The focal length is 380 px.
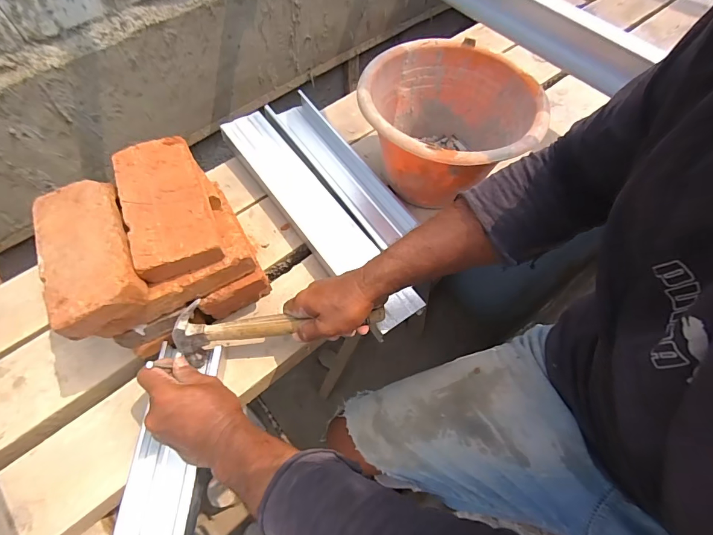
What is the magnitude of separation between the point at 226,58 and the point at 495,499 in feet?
4.31

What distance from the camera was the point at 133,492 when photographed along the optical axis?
0.44 metres

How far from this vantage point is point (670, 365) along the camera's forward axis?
0.777 feet

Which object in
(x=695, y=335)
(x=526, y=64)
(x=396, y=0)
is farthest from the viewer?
(x=396, y=0)

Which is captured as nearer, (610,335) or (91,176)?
(610,335)

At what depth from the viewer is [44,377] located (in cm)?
49.9

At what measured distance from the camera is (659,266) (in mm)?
252

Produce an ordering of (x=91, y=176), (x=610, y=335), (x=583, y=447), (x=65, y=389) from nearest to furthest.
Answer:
(x=610, y=335), (x=583, y=447), (x=65, y=389), (x=91, y=176)

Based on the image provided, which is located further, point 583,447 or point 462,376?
point 462,376

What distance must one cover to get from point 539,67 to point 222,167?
2.143 ft

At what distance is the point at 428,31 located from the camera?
64.13 inches

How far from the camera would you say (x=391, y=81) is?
1.918 ft

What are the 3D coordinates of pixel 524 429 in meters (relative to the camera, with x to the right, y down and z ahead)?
(0.191, 0.185, 0.436)

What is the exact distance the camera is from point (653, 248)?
25.3 centimetres

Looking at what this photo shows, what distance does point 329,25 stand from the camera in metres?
1.32

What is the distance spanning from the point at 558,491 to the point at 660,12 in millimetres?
1063

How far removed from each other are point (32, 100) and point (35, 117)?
0.155 feet

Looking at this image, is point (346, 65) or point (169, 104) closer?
point (169, 104)

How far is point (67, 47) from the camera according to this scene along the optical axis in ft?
3.12

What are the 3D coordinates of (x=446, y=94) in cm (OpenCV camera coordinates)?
(14.7, -28.4, 62.8)

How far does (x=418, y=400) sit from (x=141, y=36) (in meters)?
1.13

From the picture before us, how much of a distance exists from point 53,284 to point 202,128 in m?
1.06

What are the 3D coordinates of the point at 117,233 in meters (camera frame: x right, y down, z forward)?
(-0.265, -0.038, 0.425)
